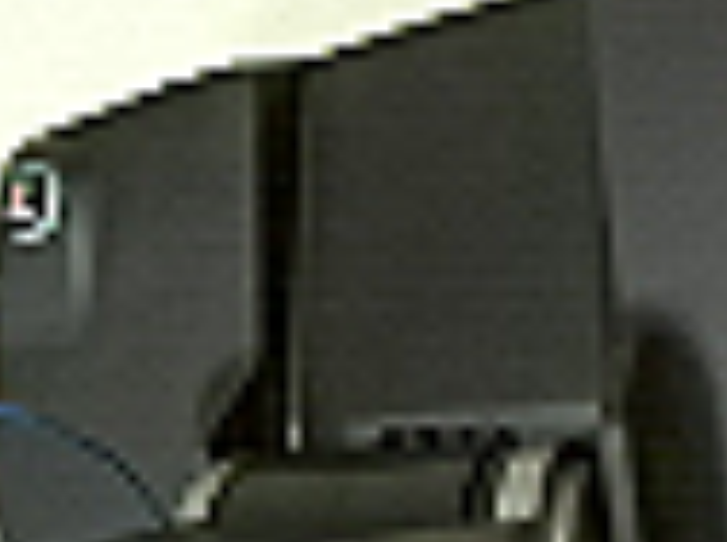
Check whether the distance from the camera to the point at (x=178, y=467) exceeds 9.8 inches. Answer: yes
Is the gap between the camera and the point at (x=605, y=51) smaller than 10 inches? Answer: no
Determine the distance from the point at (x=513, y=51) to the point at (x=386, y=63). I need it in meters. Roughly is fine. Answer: 0.08 meters
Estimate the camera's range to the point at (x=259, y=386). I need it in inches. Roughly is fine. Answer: 22 inches
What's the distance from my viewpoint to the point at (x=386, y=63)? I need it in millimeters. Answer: 619 millimeters
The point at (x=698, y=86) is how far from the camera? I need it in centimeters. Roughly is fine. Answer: 48 centimeters
